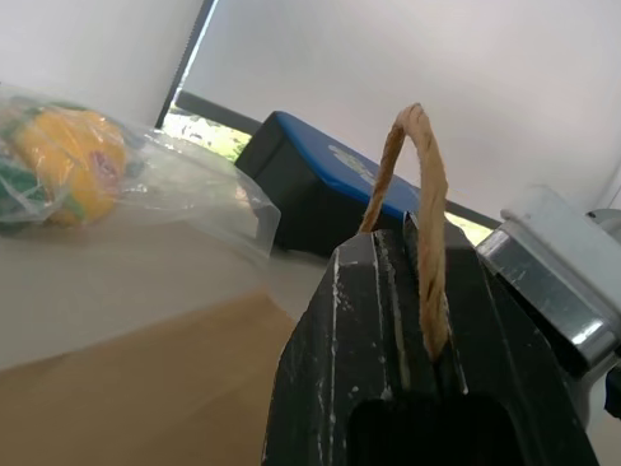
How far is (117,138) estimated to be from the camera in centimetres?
46.0

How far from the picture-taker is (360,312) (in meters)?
0.063

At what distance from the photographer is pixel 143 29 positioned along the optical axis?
728 mm

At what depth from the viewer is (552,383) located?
5.7cm

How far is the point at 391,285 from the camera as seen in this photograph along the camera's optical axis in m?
0.067

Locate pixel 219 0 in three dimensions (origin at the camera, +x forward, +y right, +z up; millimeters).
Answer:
(772, -140, 360)

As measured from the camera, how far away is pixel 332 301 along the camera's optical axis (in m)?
0.065

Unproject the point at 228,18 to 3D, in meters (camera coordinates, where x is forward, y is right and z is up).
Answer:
(0.794, -0.129, 0.342)

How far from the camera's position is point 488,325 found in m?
0.060

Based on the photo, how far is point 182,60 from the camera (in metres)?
0.783

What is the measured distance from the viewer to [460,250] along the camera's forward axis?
0.070 metres

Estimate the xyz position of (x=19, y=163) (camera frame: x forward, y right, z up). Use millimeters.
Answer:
(362, -202, 49)
